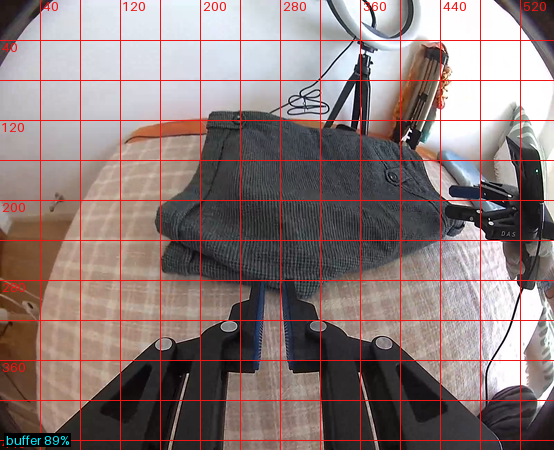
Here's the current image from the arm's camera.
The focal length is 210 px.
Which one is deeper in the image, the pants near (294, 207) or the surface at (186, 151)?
the surface at (186, 151)

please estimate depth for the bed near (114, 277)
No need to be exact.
roughly 7 inches

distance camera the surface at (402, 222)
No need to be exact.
roughly 10 inches

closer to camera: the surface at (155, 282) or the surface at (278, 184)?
the surface at (155, 282)

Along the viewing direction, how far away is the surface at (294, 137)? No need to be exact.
roughly 12 inches

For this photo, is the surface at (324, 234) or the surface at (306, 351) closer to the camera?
the surface at (306, 351)

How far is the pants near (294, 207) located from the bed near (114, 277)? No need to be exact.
roughly 8 inches

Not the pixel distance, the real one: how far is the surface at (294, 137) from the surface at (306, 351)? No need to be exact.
roughly 12 inches

